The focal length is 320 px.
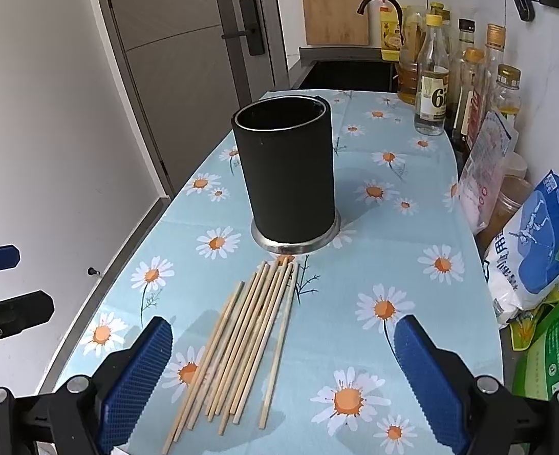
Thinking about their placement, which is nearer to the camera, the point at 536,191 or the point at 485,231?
the point at 536,191

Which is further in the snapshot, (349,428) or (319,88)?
(319,88)

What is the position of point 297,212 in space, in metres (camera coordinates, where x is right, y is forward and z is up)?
(0.021, 0.359, 0.017)

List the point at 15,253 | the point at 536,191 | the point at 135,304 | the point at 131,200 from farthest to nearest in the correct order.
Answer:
the point at 131,200 → the point at 135,304 → the point at 536,191 → the point at 15,253

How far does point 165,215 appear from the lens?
0.486m

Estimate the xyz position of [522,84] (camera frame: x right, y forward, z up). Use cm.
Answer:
(35.1, 31.9, 21.2)

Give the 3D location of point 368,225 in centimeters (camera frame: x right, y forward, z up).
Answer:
(11.9, 40.8, 0.3)

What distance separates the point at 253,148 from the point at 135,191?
175.4 centimetres

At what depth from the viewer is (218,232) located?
17.31 inches

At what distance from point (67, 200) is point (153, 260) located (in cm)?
127.8

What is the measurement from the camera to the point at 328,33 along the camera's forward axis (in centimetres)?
109.2

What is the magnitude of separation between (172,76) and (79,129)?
559mm

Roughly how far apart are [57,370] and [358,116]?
5.623ft

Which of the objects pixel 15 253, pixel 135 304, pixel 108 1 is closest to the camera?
pixel 15 253

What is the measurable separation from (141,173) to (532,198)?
1.992 metres

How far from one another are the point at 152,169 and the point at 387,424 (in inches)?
78.63

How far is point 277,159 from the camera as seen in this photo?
0.310 m

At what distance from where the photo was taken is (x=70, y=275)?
136.1 cm

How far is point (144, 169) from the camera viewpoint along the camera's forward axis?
6.138ft

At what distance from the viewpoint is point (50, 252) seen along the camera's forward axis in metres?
1.228

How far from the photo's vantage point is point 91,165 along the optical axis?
144.6 centimetres

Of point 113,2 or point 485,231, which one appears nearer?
point 485,231

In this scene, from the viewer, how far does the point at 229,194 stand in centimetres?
50.4
